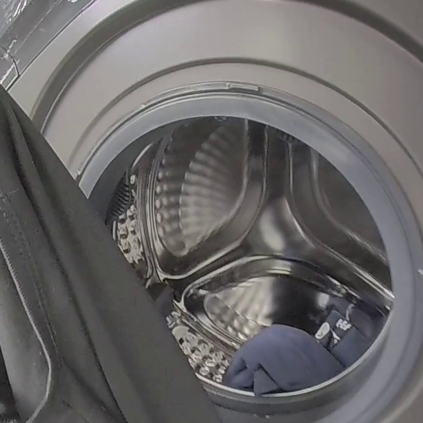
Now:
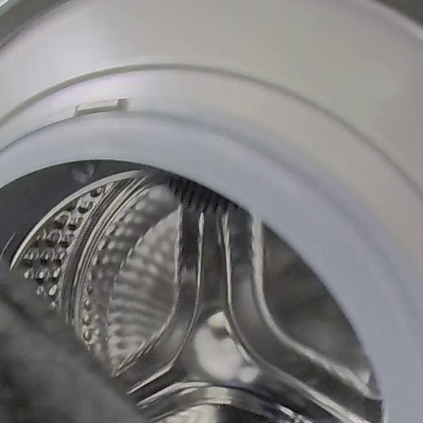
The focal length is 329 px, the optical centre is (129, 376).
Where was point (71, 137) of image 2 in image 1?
[226, 101]
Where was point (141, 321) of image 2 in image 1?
[215, 203]
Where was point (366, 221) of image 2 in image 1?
[383, 170]
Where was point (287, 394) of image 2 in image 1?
[336, 268]
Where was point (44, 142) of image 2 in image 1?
[206, 100]
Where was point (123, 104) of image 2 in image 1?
[260, 87]
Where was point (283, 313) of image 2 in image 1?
[335, 202]
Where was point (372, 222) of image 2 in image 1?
[386, 171]
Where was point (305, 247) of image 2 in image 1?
[353, 179]
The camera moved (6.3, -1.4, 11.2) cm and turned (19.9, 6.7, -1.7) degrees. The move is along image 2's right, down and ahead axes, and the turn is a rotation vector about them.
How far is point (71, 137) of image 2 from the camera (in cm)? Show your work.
In image 1: (226, 101)
Lens distortion: too large to triangulate
Depth by eye ≈ 10.5 cm
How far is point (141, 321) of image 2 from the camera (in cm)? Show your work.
In image 1: (215, 203)
Lens distortion: too large to triangulate
Depth by eye ≈ 45.3 cm
